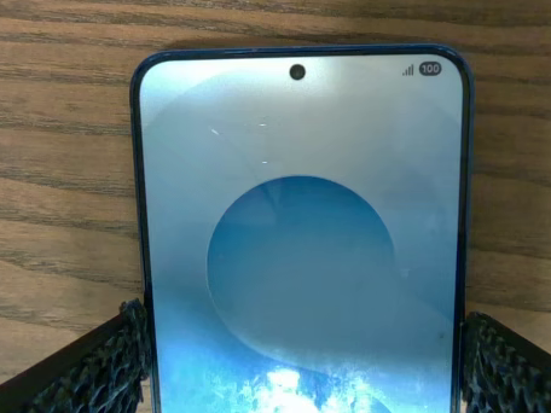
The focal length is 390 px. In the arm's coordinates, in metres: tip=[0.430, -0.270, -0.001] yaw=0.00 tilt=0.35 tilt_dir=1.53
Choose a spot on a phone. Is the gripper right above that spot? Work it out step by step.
Phone: at (303, 141)
Where the gripper would land: (300, 336)
Error right in the image ≈ 0.000 m
Error up in the image ≈ 0.047 m
Image right, in the arm's axes = (cos(yaw), sin(yaw)) = (cos(0.00), sin(0.00)) = (1.000, 0.000)
Image up, in the arm's axes = (-sin(yaw), cos(yaw)) = (0.000, 1.000)
Move = error right × image right + error up × image up = 0.000 × (1.000, 0.000) + 0.047 × (0.000, 1.000) = (0.000, 0.047) m
New position = tip + move = (0.430, -0.270) + (0.000, 0.047) = (0.430, -0.223) m
Length of the move = √(0.000² + 0.047²) = 0.047 m
Lined up (within 0.02 m)? 0.047 ≥ 0.02, so no
